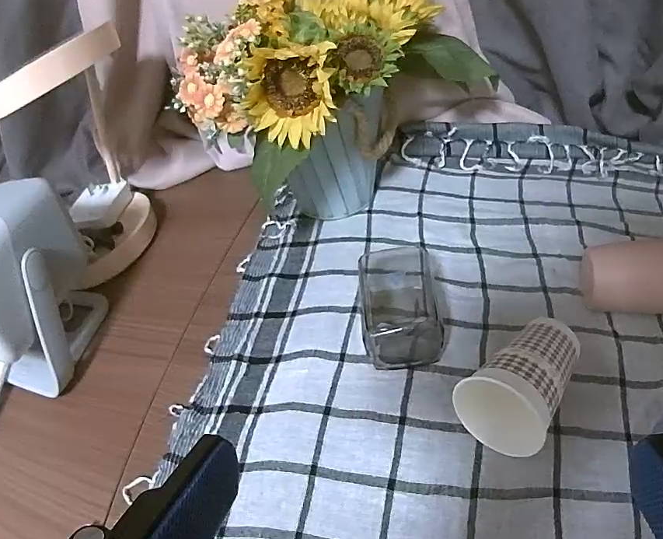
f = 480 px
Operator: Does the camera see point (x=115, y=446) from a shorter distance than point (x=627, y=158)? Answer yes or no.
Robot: Yes.
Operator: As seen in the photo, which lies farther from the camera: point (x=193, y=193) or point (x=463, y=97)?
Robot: Point (x=193, y=193).
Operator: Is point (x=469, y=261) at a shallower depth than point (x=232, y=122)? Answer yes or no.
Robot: No.
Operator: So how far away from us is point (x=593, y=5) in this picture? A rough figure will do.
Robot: 42 centimeters.
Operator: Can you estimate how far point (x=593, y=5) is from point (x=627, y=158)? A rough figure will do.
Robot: 21 centimeters.
